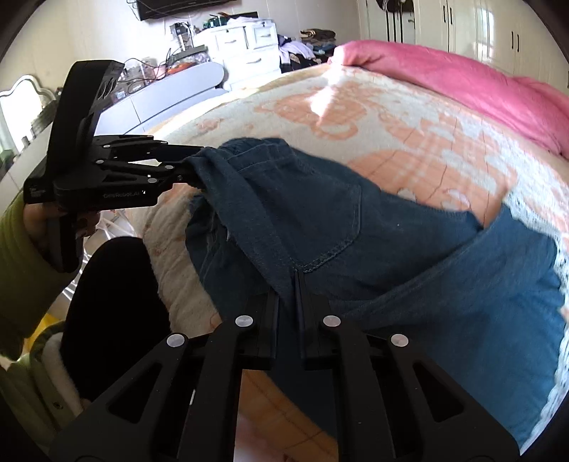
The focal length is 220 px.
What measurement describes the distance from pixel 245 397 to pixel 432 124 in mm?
516

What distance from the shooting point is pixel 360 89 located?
0.49 m

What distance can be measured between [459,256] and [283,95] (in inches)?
20.95

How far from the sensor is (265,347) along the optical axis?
6.5 centimetres

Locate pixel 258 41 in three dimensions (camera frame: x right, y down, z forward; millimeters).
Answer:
(-183, -1319, 1135)

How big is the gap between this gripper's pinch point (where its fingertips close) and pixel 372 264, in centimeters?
5.7

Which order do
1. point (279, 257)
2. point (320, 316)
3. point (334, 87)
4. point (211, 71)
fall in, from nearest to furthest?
point (320, 316)
point (279, 257)
point (334, 87)
point (211, 71)

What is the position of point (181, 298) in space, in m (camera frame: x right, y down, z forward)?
(-0.097, 0.068, 0.185)

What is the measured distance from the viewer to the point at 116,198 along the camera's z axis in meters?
0.11

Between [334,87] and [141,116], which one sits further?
[141,116]

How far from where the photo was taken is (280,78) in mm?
649

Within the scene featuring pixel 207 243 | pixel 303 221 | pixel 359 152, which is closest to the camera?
pixel 303 221

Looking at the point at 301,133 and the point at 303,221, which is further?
the point at 301,133

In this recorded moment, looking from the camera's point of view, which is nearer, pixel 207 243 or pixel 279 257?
pixel 279 257

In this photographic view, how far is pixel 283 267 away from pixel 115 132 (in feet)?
4.16

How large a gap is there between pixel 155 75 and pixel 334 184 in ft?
5.04

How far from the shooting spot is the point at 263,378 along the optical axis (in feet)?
0.44

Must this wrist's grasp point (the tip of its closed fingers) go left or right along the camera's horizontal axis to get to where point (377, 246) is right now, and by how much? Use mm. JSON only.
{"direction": "right", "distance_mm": 61}

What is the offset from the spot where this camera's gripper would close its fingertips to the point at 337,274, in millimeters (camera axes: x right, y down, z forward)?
(32, -7, 0)

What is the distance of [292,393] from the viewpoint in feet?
0.38

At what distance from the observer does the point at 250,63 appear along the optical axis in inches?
47.73

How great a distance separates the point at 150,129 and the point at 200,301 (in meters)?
0.61

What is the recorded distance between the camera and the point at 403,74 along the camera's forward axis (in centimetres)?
56.8

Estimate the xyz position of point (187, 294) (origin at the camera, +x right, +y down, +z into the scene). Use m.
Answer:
(-0.090, 0.063, 0.185)

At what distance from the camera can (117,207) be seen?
0.12 m

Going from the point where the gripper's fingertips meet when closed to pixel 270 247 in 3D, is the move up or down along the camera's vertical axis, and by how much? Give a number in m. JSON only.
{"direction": "up", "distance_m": 0.026}
